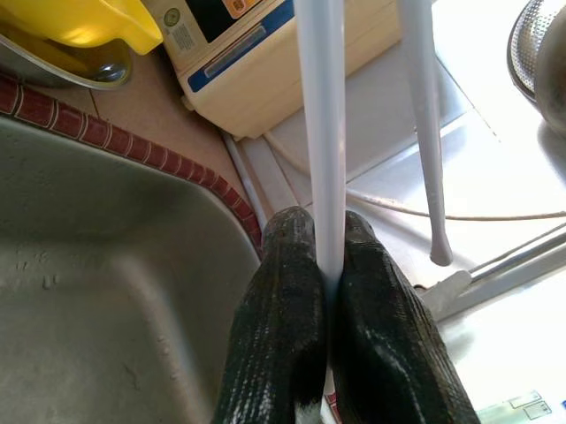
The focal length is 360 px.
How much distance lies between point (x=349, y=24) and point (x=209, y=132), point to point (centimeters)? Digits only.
18.6

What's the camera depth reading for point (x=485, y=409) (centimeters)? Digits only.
34.3

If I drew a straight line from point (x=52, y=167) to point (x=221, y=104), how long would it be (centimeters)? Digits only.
17.4

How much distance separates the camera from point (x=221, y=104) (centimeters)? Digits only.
35.5

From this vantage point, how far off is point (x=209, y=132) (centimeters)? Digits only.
40.6

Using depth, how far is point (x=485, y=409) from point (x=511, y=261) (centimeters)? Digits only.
14.8

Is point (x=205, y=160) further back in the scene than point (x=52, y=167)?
yes

